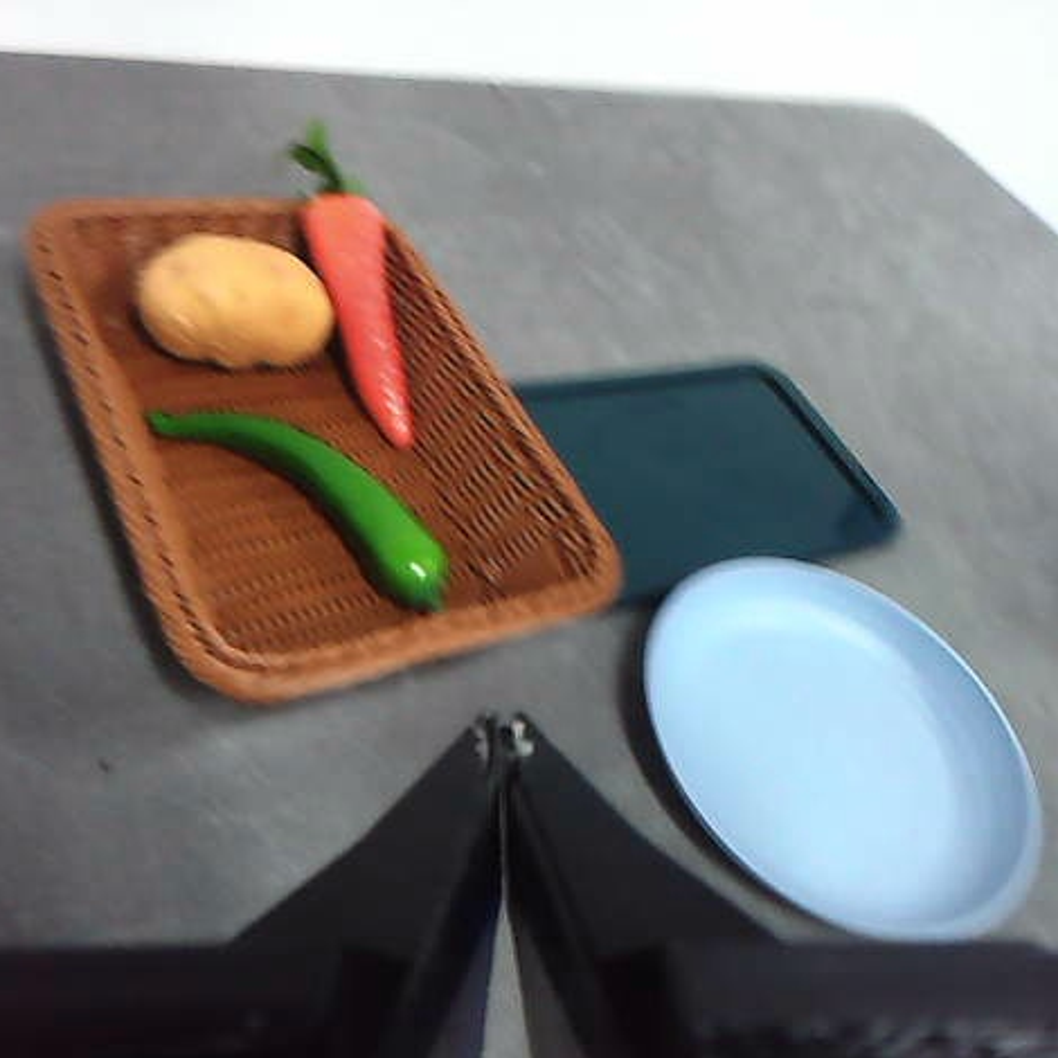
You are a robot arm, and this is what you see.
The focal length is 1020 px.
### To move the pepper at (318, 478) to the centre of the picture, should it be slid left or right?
Right.

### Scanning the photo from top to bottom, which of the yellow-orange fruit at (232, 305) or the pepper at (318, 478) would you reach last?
The pepper.

